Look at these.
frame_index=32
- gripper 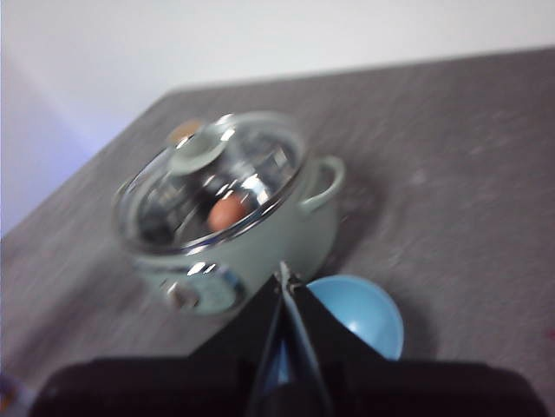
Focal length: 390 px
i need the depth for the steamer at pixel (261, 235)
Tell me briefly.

Looks like 0.369 metres.

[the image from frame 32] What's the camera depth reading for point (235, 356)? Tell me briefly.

0.077 metres or so.

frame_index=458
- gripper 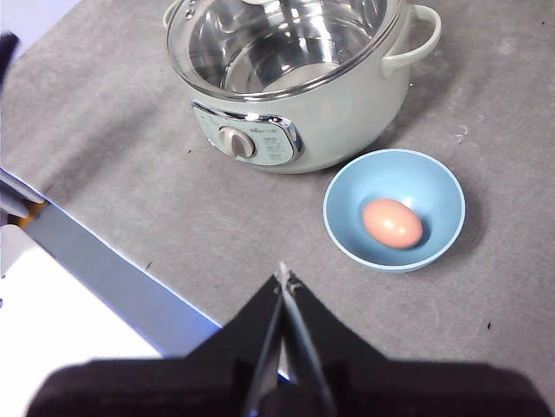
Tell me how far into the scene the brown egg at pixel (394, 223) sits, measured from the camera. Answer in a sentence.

It's about 0.357 metres away.

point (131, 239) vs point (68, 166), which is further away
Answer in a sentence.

The farther one is point (68, 166).

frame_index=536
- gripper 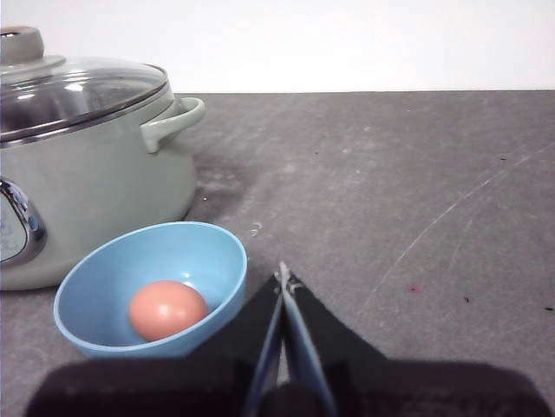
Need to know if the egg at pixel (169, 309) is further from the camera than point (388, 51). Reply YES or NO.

NO

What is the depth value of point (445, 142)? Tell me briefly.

Somewhere near 0.520 metres.

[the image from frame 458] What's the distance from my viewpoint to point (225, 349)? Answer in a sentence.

It's about 0.082 metres away.

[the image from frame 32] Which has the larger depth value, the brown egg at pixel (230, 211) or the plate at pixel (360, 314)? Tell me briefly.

The brown egg.

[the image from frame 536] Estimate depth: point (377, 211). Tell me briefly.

Around 0.394 metres.

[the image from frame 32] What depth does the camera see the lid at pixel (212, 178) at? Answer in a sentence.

I'd estimate 0.532 metres.

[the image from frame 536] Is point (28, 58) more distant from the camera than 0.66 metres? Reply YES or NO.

NO

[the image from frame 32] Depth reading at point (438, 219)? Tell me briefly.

Approximately 0.465 metres.

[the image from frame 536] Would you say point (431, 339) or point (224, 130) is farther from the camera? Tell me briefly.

Point (224, 130), I'd say.

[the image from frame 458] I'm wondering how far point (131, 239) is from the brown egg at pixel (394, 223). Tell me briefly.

roughly 0.303 metres

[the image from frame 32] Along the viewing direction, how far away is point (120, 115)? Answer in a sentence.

It's about 1.238 metres away.

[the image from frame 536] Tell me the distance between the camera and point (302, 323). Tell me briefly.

Around 0.094 metres.

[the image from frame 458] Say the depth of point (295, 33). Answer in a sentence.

It's 0.480 metres away.

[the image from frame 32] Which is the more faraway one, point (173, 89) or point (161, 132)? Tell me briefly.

Point (173, 89).

